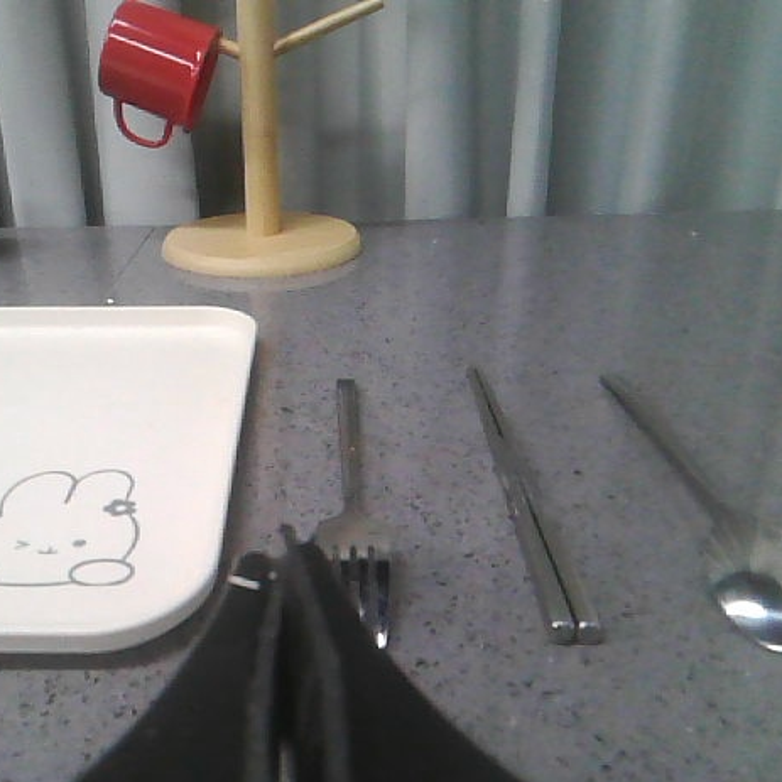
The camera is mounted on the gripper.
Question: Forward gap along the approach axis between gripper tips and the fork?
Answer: That'd be 13.7 cm.

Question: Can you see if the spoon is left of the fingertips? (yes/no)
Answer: no

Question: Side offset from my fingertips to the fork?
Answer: Something like 2.3 cm right.

